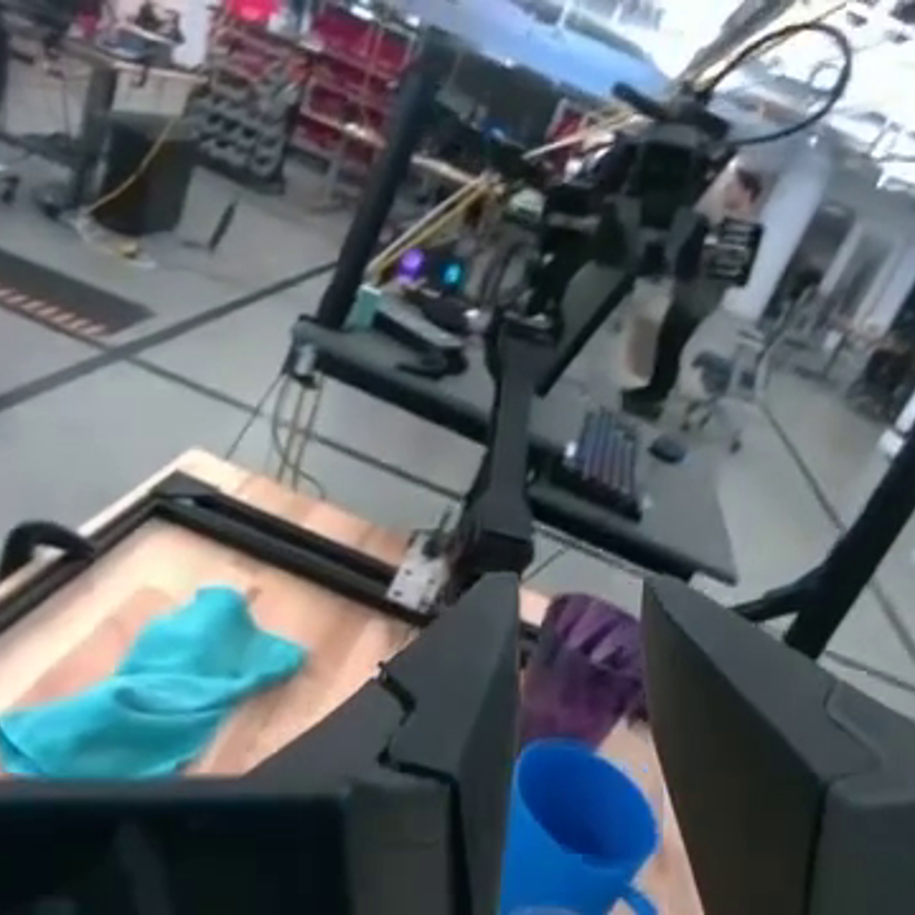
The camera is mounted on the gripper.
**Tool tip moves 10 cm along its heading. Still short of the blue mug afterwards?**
yes

